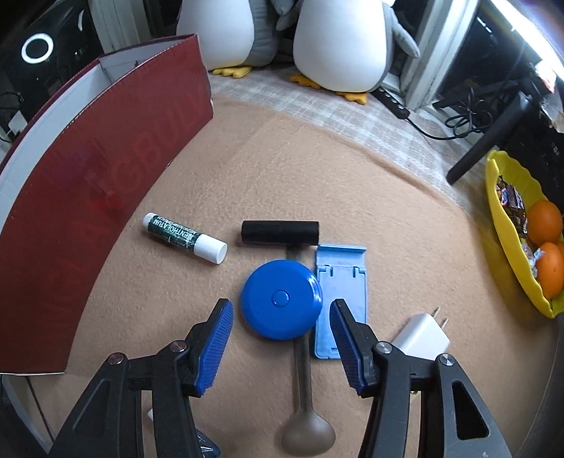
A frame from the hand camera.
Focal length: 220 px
The distance between the camera and the spot at pixel (368, 360) comes out to 6.2 cm.
The range from the camera to the spot at pixel (186, 242) is 14.1 cm.
By my estimate, the spot at pixel (353, 365) is 6.5 cm from the camera.
